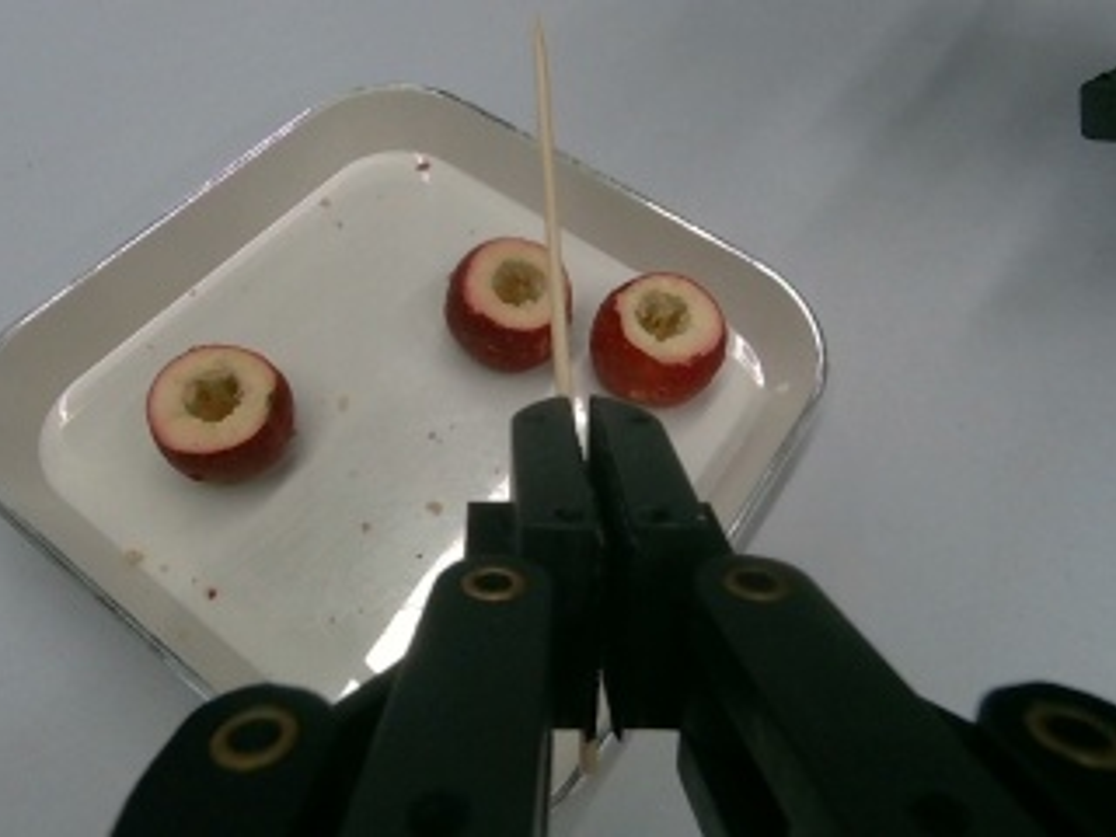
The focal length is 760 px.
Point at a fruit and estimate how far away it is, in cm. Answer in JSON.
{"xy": [221, 409], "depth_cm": 16.5}
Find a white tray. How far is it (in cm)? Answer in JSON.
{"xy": [270, 573], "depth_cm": 15.7}
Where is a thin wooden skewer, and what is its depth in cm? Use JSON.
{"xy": [542, 47], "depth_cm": 24.7}
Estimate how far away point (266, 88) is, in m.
0.24
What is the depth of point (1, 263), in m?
0.20
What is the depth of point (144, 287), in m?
0.18
